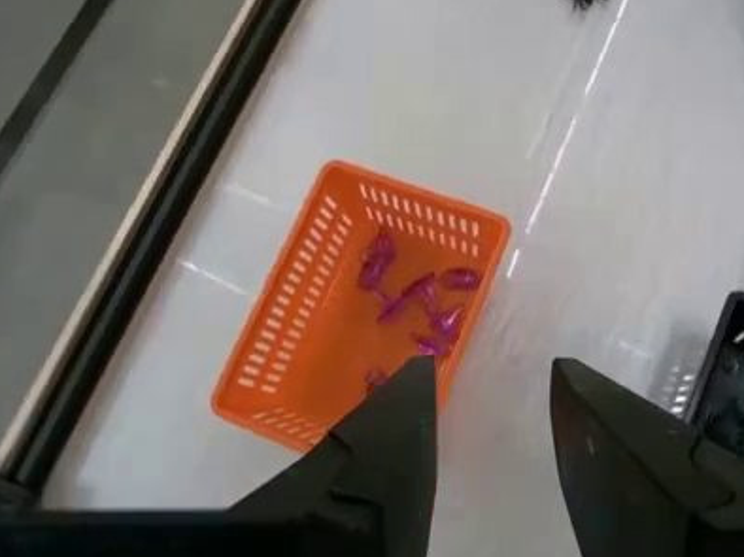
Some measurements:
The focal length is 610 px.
<question>For alignment with the orange basket located at column 314, row 340, would you move the gripper left or right?</question>
<answer>left</answer>
<question>please estimate depth for the orange basket located at column 314, row 340</question>
<answer>about 0.38 m</answer>
